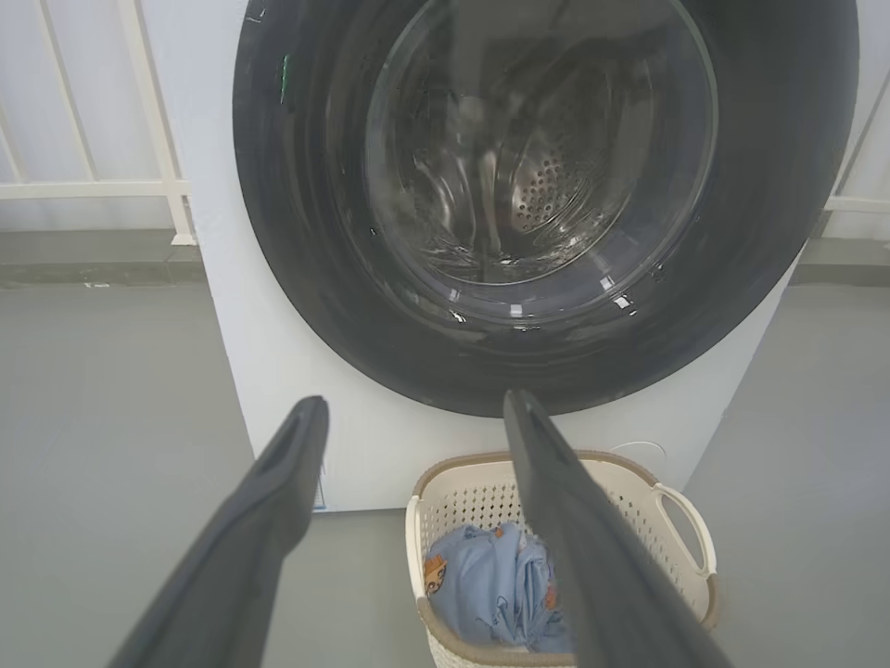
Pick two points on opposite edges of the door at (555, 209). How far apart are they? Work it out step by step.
Actual size ≈ 48.9 cm
Edge pixels: (247, 209), (822, 209)
Size in pixels = 822 − 247 = 575 px
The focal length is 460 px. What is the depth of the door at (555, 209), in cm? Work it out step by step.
Distance = focal length × actual size / size in pixels = 460 × 48.9 / 575 = 39.1 cm
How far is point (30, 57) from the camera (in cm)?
101.4
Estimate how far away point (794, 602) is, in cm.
55.8
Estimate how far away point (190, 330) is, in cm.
105.1
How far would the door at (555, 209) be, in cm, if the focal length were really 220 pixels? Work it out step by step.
Distance = focal length × actual size / size in pixels = 220 × 48.9 / 575 = 18.7 cm
